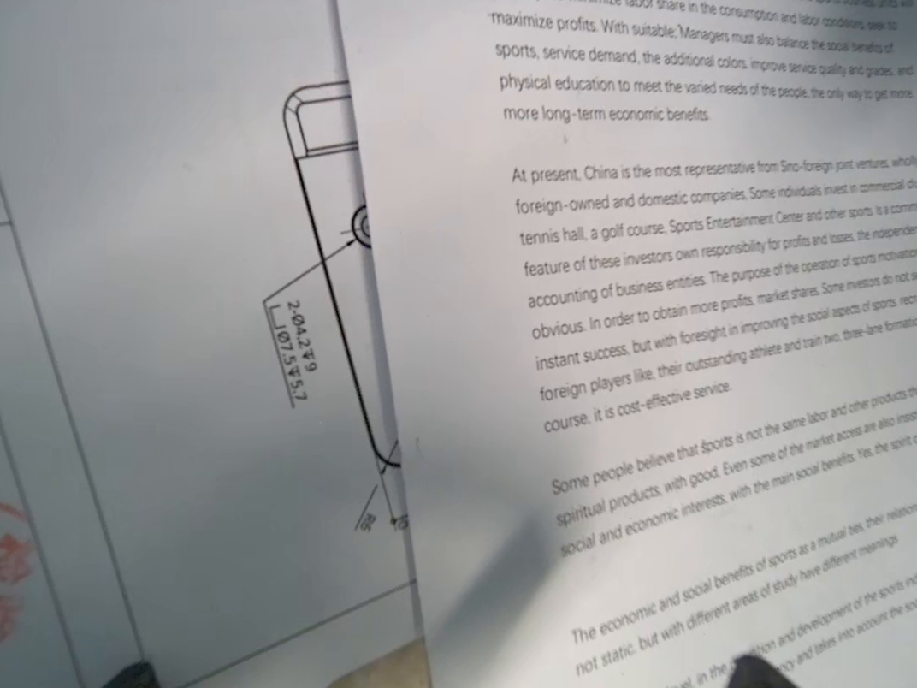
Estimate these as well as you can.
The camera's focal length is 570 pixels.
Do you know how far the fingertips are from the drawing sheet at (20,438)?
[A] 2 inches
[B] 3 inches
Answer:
B
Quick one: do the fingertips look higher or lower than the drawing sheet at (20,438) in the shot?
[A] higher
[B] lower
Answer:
B
